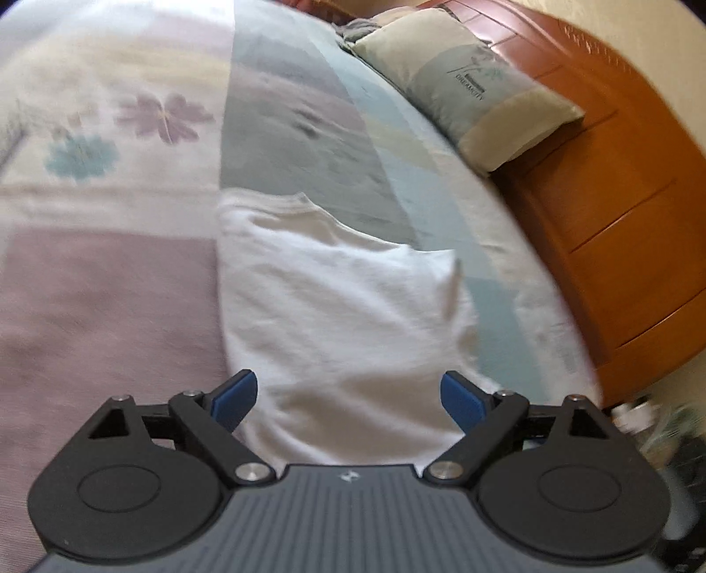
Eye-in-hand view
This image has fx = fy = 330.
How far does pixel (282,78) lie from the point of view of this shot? Pixel (282,78) sits about 44.3 centimetres away.
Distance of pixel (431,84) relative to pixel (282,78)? My estimate is 42.5 centimetres.
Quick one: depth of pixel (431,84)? 68.0 centimetres from the camera.
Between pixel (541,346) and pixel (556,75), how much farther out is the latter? Estimated 17.6 centimetres.
